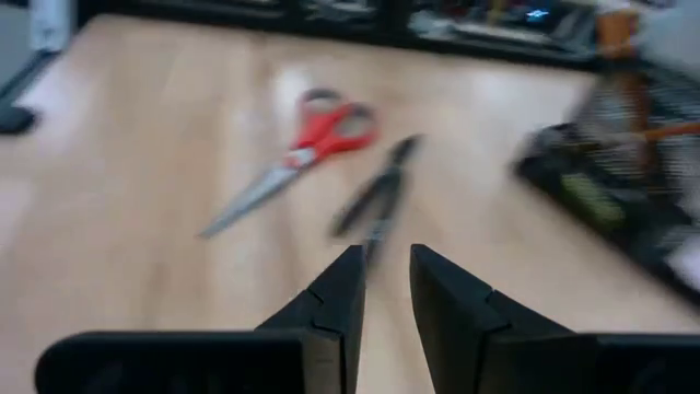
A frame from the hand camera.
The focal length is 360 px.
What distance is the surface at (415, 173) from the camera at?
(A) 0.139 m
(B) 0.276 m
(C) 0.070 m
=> B
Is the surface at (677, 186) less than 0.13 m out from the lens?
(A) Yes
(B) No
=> B
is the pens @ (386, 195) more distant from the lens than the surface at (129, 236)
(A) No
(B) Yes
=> B
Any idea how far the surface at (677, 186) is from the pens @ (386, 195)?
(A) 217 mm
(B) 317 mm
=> A
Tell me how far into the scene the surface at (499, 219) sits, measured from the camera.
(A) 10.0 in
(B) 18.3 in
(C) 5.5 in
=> A
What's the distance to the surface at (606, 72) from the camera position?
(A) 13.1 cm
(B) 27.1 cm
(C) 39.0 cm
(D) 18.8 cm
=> B
